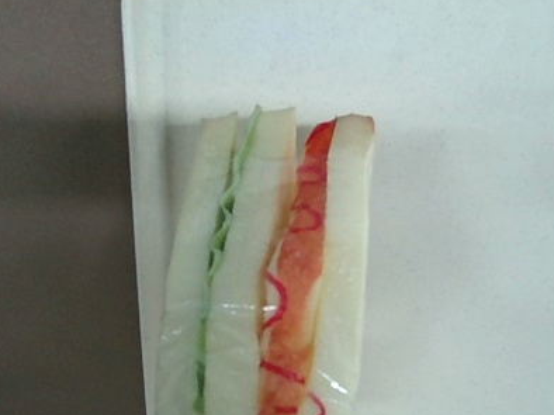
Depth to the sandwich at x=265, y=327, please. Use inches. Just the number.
4.7

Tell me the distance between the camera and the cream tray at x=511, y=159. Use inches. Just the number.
8.0

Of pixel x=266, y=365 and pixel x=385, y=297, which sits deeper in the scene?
pixel x=385, y=297

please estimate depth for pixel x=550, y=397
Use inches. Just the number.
8.7

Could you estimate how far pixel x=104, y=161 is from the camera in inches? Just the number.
8.3

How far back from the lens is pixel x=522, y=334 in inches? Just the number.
8.5

